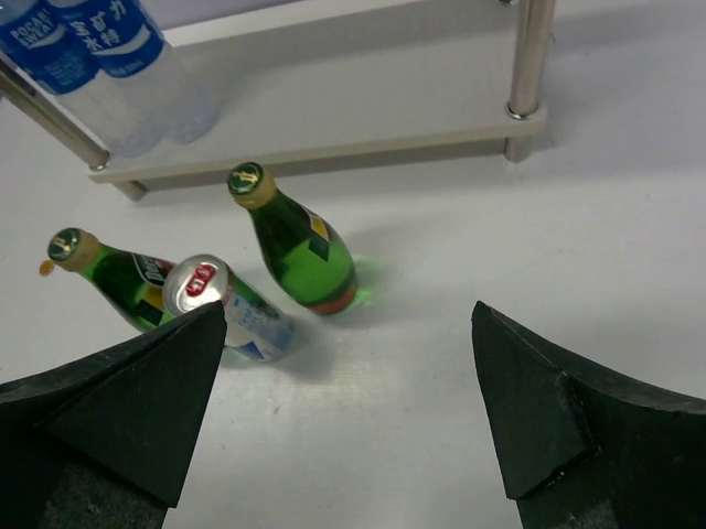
**I'm wondering whether the green bottle at [307, 258] is less wide than 2.2 cm.
Options: Yes | No**
No

**I'd like to know the distance between the green bottle at [307, 258] and the silver can at [260, 331].
Options: 14.6 cm | 7.8 cm | 4.2 cm**
7.8 cm

**Estimate depth: the silver can at [260, 331].
Options: 35.9 cm | 23.4 cm | 83.9 cm | 54.8 cm**
35.9 cm

